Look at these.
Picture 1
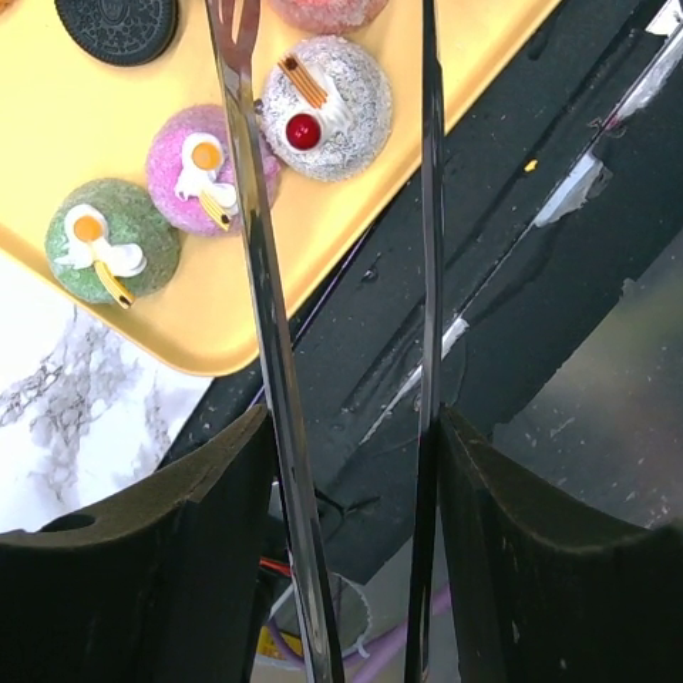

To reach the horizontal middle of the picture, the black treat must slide right.
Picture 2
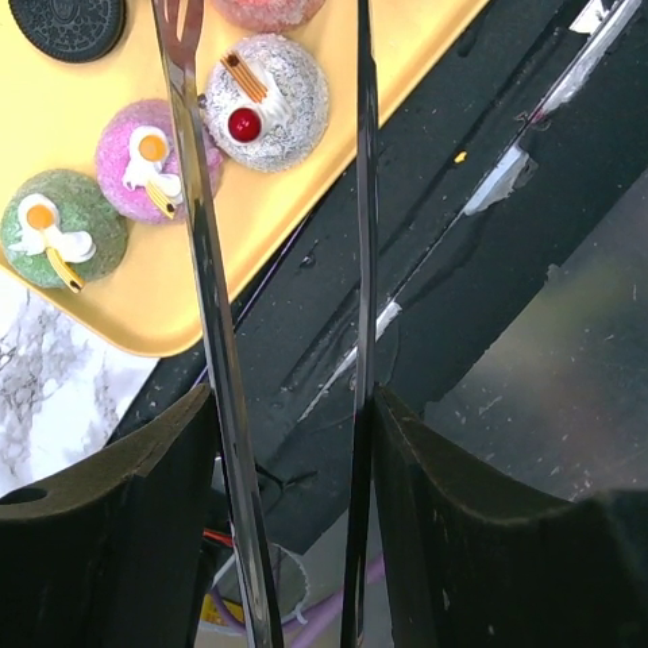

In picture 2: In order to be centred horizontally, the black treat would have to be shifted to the right.
